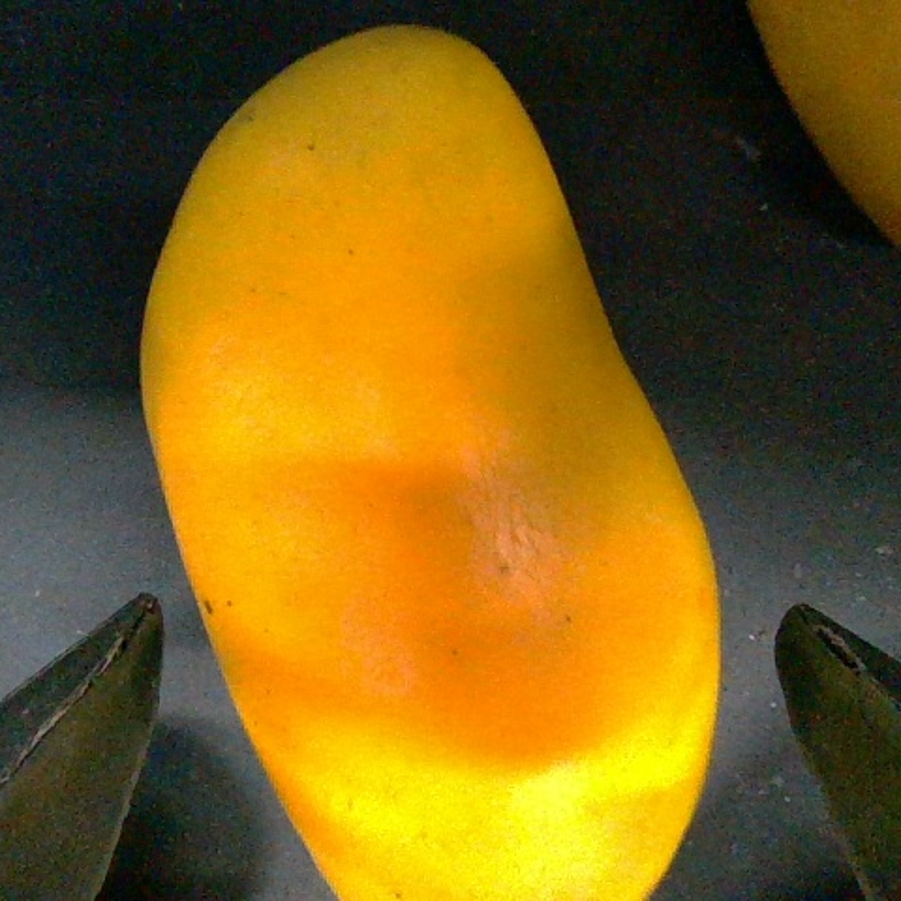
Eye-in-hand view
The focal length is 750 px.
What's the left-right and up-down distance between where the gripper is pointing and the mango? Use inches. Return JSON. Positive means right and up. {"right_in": -0.2, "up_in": 1.2}
